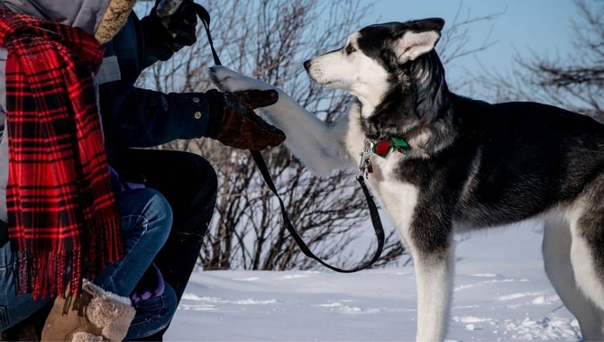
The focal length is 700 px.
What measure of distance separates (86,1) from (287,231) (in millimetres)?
6009

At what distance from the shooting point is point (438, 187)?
2869 mm

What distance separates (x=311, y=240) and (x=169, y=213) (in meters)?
5.85

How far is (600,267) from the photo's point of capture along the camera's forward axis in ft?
9.53

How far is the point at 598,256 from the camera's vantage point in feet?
9.56

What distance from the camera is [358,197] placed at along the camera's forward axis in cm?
770

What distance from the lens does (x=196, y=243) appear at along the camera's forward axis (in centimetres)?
245

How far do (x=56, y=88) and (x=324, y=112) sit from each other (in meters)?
5.91

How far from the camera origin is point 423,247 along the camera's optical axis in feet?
9.37

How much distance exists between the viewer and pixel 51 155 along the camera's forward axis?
169 cm

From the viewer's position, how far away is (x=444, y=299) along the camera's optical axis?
2.80m

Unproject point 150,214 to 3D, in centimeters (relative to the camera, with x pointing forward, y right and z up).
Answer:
(196, -42, -12)

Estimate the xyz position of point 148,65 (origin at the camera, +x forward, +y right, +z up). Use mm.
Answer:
(2416, -527, 363)

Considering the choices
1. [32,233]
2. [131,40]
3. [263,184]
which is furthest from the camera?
[263,184]

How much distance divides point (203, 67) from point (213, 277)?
9.56ft

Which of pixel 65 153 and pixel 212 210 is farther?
pixel 212 210

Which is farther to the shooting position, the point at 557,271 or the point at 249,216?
the point at 249,216

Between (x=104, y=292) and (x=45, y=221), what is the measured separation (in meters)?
0.27

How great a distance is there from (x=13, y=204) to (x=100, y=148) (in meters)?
0.24

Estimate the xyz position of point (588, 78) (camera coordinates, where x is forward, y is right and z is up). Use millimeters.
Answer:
(15297, 6217, 2007)

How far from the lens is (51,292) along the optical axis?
176cm

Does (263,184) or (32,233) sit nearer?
(32,233)

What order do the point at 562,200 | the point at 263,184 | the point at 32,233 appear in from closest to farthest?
the point at 32,233 < the point at 562,200 < the point at 263,184
